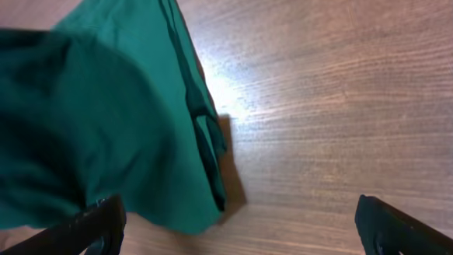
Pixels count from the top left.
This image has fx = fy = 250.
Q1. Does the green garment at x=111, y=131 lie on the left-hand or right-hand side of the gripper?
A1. The lateral correction needed for the green garment at x=111, y=131 is to the left.

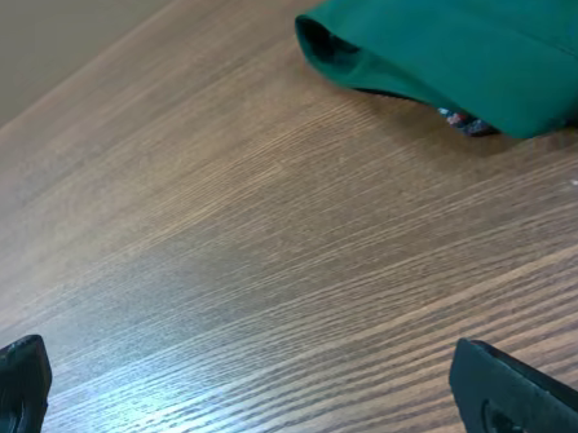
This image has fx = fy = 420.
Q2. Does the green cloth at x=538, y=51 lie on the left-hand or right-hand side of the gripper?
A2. The lateral correction needed for the green cloth at x=538, y=51 is to the right.

